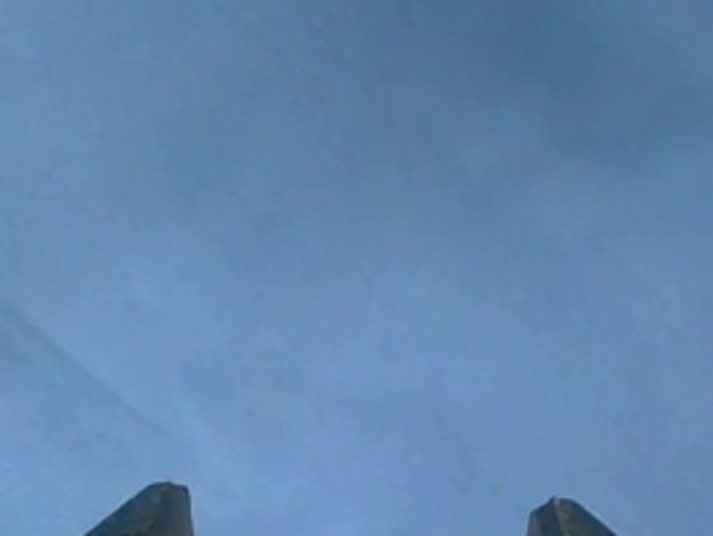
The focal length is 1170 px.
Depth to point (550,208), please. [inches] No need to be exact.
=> 8 inches.
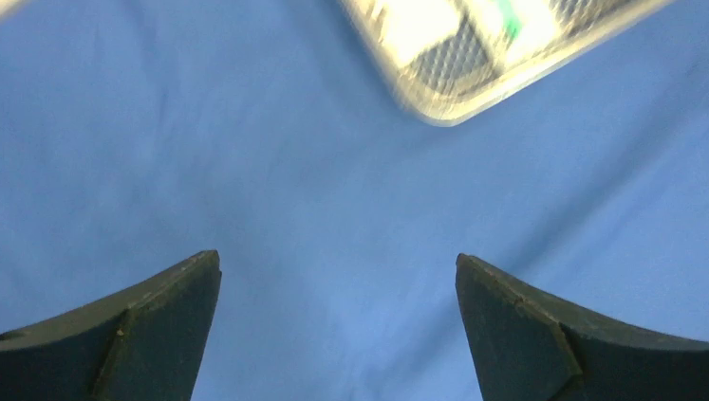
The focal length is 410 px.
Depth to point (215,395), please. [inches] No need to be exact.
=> 12 inches.
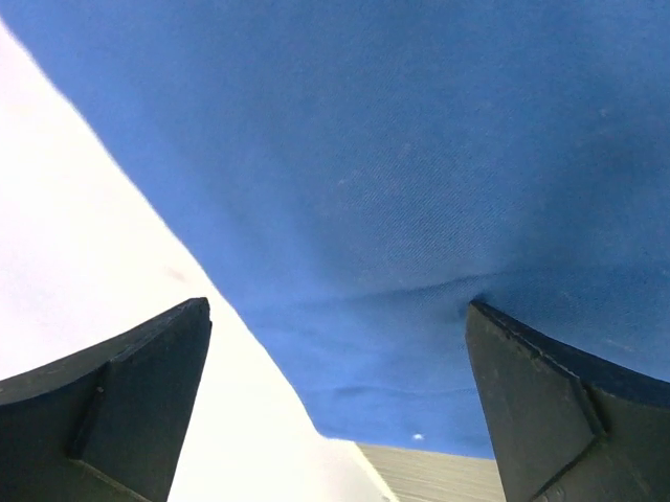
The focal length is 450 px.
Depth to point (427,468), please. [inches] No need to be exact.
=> 9 inches.
